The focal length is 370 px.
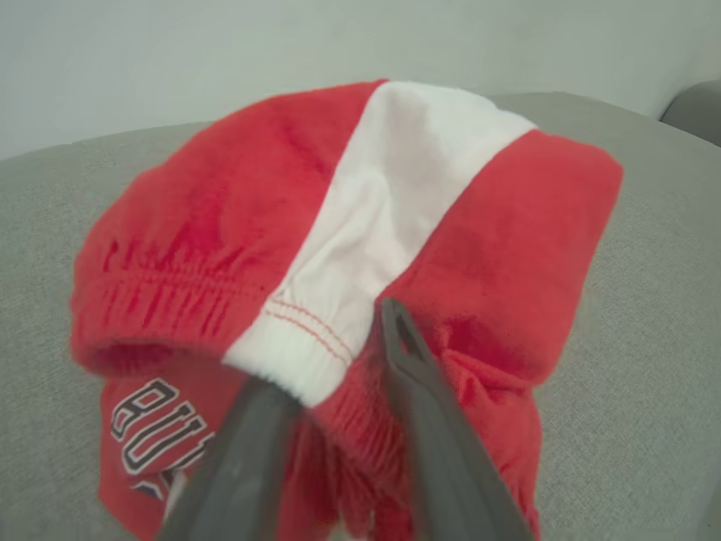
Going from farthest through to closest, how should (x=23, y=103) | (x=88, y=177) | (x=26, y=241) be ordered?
1. (x=23, y=103)
2. (x=88, y=177)
3. (x=26, y=241)

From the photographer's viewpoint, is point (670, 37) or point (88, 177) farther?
point (670, 37)

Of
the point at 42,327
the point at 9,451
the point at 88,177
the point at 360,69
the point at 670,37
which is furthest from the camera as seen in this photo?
the point at 670,37

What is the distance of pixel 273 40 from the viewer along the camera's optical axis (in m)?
0.440

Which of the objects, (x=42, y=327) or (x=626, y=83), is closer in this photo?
(x=42, y=327)

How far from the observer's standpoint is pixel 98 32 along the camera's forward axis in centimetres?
35.6

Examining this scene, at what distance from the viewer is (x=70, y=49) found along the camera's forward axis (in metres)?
0.351

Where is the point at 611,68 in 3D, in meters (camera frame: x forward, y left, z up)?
(0.729, -0.491, 0.396)

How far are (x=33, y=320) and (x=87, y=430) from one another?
0.209 ft

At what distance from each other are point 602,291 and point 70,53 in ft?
1.630

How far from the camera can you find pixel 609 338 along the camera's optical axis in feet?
0.648

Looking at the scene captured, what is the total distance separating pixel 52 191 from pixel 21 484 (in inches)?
6.79

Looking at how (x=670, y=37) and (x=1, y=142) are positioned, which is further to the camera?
(x=670, y=37)

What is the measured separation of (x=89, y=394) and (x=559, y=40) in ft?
2.560

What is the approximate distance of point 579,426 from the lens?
0.155 meters

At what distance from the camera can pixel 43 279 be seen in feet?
0.553

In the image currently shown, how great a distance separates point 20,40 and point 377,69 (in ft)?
1.254

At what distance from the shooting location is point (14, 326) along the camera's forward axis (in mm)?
151

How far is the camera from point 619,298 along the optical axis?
8.79 inches

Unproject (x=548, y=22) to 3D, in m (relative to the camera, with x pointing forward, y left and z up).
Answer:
(0.591, -0.295, 0.389)

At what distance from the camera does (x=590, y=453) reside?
0.481ft

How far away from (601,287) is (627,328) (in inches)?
1.30

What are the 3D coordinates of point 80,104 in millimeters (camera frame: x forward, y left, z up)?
(377, 284, 169)
